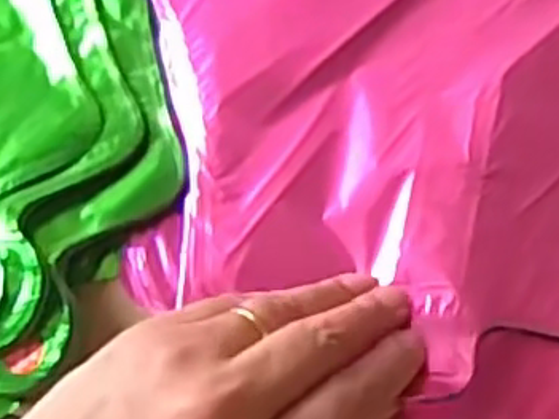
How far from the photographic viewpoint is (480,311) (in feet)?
0.999

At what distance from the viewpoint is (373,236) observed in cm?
32.9

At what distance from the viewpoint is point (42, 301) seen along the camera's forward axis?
34.2cm

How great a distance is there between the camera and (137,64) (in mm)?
382

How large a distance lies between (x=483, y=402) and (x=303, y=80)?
0.144m

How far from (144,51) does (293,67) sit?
2.50 inches

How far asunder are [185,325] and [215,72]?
132mm

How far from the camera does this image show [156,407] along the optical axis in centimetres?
24.9

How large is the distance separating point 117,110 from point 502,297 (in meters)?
0.168

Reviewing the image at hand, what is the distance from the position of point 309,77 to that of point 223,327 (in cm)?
12.8

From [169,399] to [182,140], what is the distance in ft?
0.449

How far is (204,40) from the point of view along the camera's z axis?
1.240ft

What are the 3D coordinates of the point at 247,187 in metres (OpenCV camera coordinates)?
(-0.011, -0.008, 0.348)

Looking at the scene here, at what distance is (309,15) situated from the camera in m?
0.372

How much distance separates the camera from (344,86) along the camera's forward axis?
1.173ft

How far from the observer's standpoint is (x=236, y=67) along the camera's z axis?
1.211 feet

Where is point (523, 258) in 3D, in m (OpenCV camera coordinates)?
(0.085, 0.017, 0.311)

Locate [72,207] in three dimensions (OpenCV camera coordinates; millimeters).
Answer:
(-75, -1, 358)
